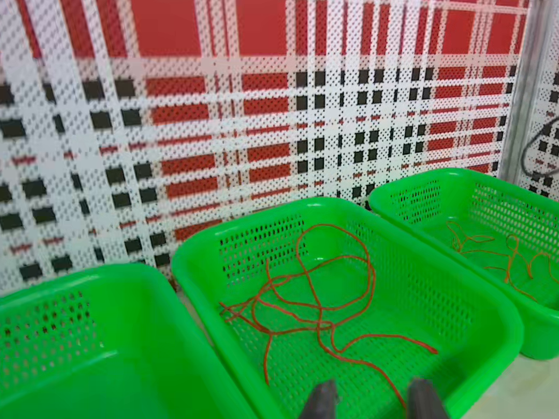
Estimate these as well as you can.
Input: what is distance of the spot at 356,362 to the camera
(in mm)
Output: Its depth is about 414mm.
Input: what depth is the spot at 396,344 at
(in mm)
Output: I'd say 435mm.
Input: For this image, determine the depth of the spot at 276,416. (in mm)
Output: The spot at 276,416 sits about 283mm away.
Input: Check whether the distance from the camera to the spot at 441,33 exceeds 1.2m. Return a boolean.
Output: false
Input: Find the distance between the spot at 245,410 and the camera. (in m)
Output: About 0.290m.
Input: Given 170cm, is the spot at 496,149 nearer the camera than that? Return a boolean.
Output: true
